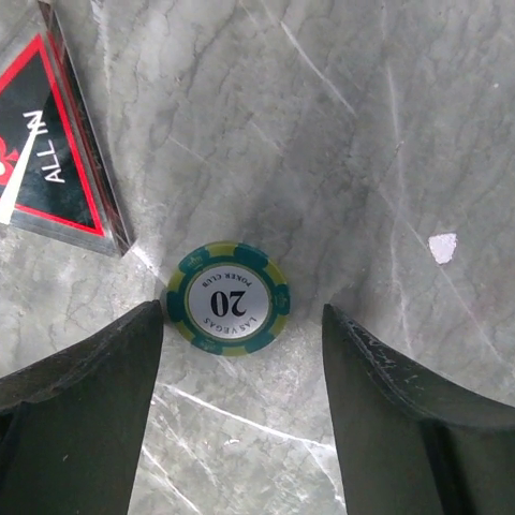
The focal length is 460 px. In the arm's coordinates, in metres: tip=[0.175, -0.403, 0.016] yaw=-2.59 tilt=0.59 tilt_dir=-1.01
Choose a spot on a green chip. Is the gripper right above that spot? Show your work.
Green chip: pixel (227, 295)
Where the gripper would land: (240, 314)
Error right in the picture ≈ -0.004 m
Error up in the picture ≈ 0.007 m
Picture right, in the arm's axes = (cos(yaw), sin(yaw)) = (cos(-2.59), sin(-2.59)) = (-0.852, -0.524)
Picture up, in the arm's axes = (-sin(yaw), cos(yaw)) = (0.524, -0.852)
Move = error right * picture right + error up * picture up = -0.004 * (-0.852, -0.524) + 0.007 * (0.524, -0.852) = (0.007, -0.004) m
Goal = tip + move = (0.175, -0.403) + (0.007, -0.004) = (0.182, -0.407) m
Distance to move = sqrt(0.007^2 + (-0.004)^2) = 0.008 m
Lined up (within 0.02 m)? 0.008 < 0.02, so yes
